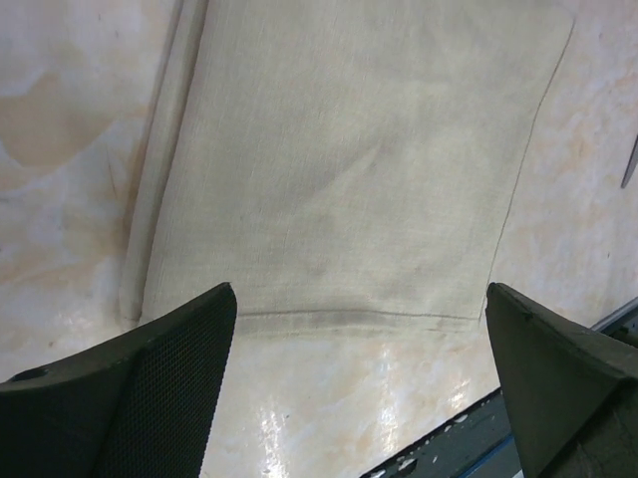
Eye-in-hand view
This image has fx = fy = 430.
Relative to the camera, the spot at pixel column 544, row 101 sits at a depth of 31.7 cm.
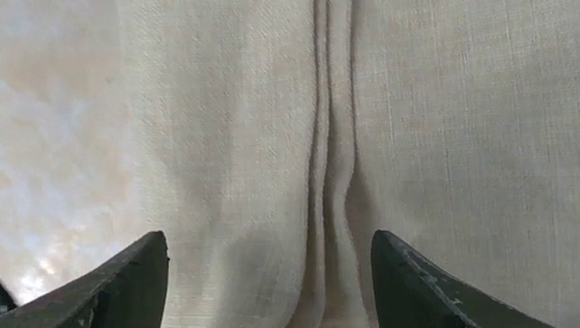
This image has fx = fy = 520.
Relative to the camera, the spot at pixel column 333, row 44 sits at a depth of 16.2 cm.
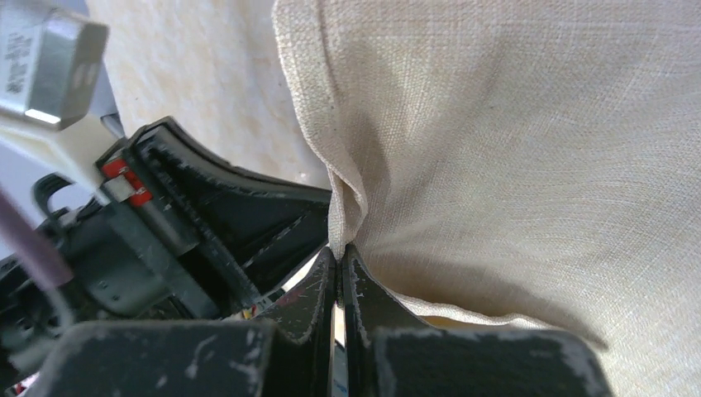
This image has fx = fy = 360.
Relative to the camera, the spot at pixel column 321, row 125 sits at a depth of 12.1 cm.
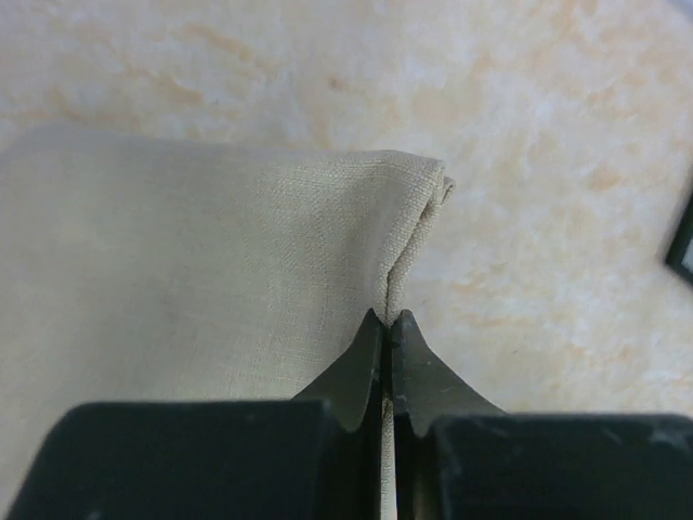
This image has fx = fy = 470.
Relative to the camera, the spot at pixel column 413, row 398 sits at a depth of 7.9 cm.
